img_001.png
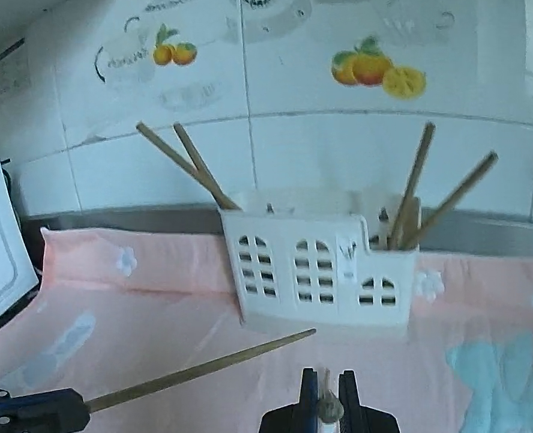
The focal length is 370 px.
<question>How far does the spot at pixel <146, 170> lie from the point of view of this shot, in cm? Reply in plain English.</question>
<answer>It's 51.1 centimeters away.</answer>
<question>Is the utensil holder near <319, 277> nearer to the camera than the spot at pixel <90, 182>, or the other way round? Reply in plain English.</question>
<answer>Should be the utensil holder near <319, 277>.</answer>
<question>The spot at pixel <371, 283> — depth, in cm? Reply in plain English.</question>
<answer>33.9 centimeters or so.</answer>
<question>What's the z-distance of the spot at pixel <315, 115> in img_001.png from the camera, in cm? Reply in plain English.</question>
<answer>40.5 centimeters from the camera.</answer>
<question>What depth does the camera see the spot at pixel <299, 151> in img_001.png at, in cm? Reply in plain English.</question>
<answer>Close to 42.7 centimeters.</answer>
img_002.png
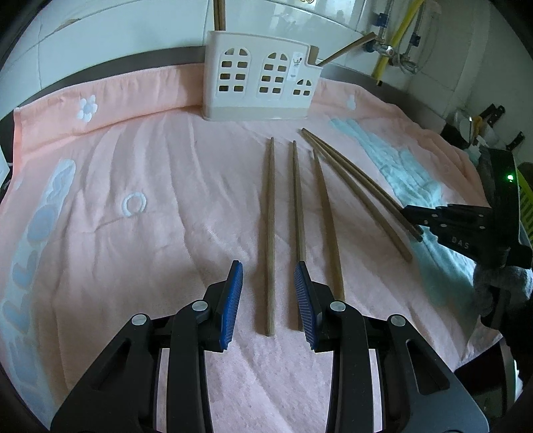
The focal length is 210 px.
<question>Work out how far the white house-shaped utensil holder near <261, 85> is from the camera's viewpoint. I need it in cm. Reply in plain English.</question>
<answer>Its depth is about 26.7 centimeters.</answer>
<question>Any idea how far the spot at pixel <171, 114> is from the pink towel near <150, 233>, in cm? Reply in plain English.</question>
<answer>My estimate is 23.1 centimeters.</answer>
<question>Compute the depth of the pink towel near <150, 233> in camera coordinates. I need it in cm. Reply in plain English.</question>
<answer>I'd estimate 14.6 centimeters.</answer>
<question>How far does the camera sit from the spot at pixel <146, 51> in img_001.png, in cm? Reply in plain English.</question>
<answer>That's 44.2 centimeters.</answer>
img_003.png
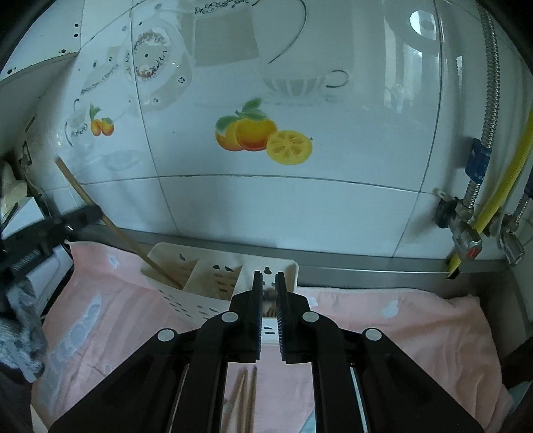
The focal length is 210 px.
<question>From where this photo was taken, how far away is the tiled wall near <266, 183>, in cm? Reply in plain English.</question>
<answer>Somewhere near 22.6 centimeters.</answer>
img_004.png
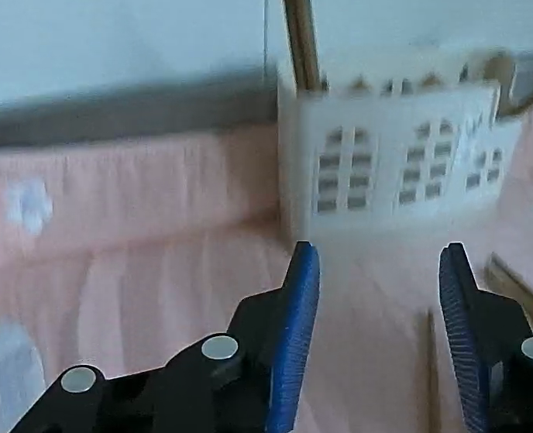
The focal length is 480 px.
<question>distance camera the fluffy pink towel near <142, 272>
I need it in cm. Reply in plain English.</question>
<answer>Roughly 36.5 centimeters from the viewpoint.</answer>
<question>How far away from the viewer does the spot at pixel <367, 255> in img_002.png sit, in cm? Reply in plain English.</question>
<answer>Roughly 17.2 centimeters from the viewpoint.</answer>
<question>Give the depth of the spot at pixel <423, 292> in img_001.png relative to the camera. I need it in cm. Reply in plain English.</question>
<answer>The depth is 39.2 centimeters.</answer>
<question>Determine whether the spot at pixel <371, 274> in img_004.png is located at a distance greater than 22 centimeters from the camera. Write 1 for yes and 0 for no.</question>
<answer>1</answer>
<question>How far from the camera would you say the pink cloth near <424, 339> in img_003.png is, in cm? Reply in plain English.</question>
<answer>Depth: 23.1 centimeters.</answer>
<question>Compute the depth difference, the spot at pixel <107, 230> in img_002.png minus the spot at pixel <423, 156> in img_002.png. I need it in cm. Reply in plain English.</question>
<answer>I'd say -24.2 centimeters.</answer>
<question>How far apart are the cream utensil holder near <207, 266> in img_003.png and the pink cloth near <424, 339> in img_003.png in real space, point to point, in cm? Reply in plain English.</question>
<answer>~37.9 centimeters</answer>
